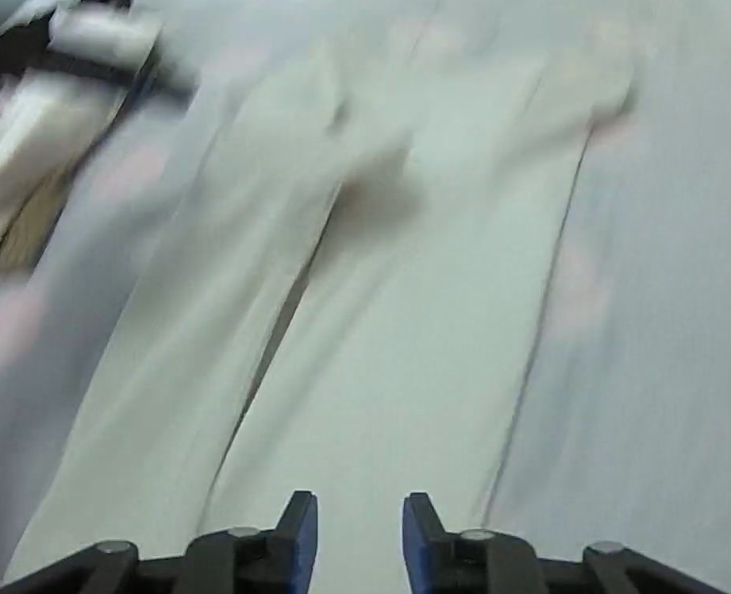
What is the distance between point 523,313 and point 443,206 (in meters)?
0.092

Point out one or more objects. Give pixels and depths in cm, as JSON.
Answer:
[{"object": "shirt", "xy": [373, 276], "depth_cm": 33.8}]

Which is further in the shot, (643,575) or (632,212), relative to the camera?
(632,212)

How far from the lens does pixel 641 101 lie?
400 millimetres

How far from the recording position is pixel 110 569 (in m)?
0.076

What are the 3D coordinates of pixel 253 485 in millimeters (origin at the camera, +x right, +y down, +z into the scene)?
(-54, 90, 274)

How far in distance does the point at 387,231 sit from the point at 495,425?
0.139 meters

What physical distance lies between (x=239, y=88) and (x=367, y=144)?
155 millimetres

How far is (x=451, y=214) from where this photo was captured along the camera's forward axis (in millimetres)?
357

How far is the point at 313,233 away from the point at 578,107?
0.662ft

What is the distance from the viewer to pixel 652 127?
1.249ft

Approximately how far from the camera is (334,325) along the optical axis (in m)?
0.322

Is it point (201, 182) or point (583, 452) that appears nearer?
point (583, 452)

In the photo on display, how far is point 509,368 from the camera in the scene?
0.288 metres

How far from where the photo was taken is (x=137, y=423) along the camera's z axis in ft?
1.006

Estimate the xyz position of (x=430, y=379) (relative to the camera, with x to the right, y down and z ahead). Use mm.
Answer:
(32, 41, 293)

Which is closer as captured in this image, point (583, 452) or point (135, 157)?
point (583, 452)

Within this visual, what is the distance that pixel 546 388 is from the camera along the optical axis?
10.97 inches
